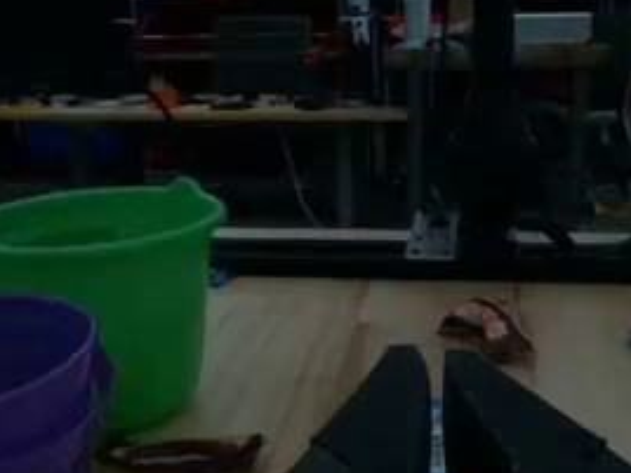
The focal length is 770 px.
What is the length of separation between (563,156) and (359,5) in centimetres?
96.2

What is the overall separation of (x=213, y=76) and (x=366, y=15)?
116.4 cm

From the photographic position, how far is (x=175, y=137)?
353.2cm

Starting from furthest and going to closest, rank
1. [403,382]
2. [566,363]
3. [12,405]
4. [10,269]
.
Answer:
[566,363]
[10,269]
[12,405]
[403,382]

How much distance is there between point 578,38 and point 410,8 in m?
0.59

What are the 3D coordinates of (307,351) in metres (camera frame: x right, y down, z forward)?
(-0.006, 0.092, 0.609)

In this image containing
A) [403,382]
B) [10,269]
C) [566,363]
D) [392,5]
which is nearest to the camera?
[403,382]

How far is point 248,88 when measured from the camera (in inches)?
137.99

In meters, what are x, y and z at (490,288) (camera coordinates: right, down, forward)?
(0.171, 0.050, 0.730)

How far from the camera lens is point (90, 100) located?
11.426ft

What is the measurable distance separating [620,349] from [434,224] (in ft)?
1.05

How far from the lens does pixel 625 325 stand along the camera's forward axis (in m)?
0.62

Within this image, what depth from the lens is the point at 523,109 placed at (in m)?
0.73

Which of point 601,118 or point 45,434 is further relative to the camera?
point 601,118

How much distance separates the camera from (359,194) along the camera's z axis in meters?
3.27

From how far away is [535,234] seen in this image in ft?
2.65

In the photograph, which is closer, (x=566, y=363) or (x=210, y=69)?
(x=566, y=363)

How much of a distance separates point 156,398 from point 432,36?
7.994 feet

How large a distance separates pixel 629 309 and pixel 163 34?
3849 millimetres

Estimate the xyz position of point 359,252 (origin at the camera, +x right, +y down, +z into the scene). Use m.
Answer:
(0.049, 0.018, 0.828)

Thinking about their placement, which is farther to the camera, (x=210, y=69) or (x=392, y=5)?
(x=210, y=69)

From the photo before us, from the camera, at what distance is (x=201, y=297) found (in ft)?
1.66

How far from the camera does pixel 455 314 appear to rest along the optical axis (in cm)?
61.3
